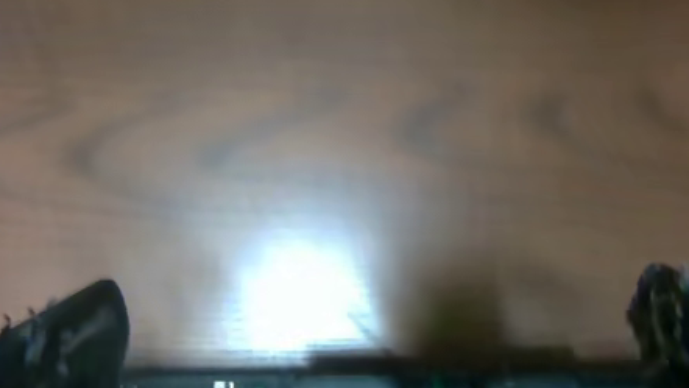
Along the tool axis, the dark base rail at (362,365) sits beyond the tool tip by 7.9 inches.
